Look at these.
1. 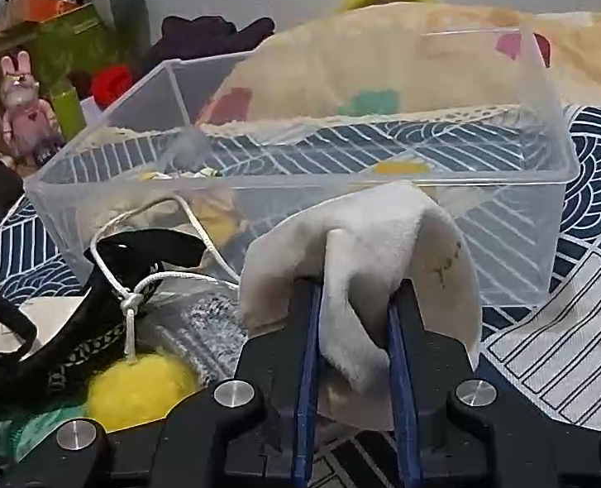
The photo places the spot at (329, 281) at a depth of 4.1 inches.
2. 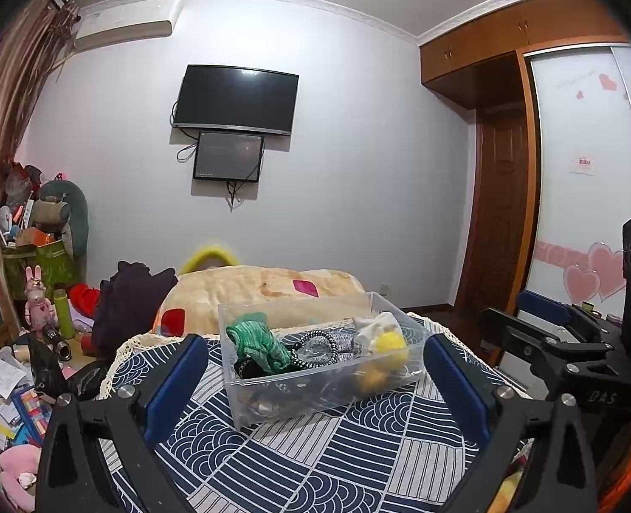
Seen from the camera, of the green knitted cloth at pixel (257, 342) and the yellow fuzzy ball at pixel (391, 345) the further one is the yellow fuzzy ball.
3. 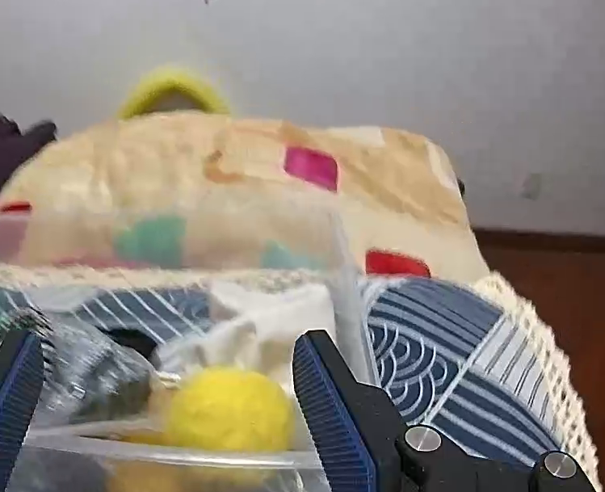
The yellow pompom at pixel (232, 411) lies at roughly 6.7 inches from the camera.
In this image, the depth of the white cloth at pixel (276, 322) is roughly 8.4 inches.
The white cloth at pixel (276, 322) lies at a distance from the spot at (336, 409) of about 4.7 inches.
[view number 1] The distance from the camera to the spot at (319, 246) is 4.4 inches.
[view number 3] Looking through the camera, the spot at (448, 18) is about 56.0 inches away.
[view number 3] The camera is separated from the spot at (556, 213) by 70.6 inches.
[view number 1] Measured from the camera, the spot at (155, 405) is 6.5 inches away.
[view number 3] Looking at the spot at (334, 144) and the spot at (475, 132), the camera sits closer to the spot at (334, 144).
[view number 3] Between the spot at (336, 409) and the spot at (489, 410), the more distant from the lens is the spot at (489, 410).
